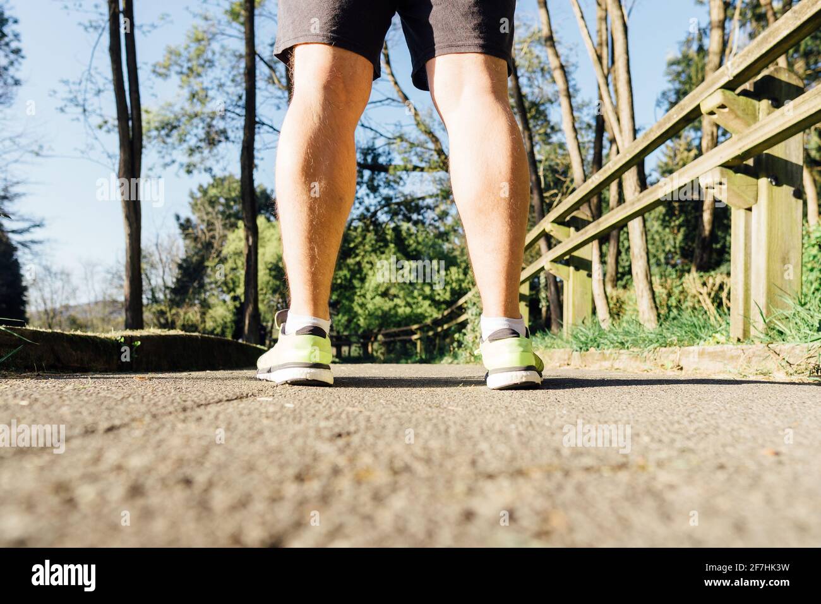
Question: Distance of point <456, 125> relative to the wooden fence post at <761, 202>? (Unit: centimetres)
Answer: About 152.6 cm, straight-line.

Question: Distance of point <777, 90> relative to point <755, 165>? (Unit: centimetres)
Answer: About 32.4 cm, straight-line.

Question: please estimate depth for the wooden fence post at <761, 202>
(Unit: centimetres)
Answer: 326.3 cm or so.

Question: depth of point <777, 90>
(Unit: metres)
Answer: It's roughly 3.315 m from the lens.

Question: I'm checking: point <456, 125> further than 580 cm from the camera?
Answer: no

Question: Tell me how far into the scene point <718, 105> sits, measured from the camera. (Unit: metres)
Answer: The camera is 3.394 m from point <718, 105>.

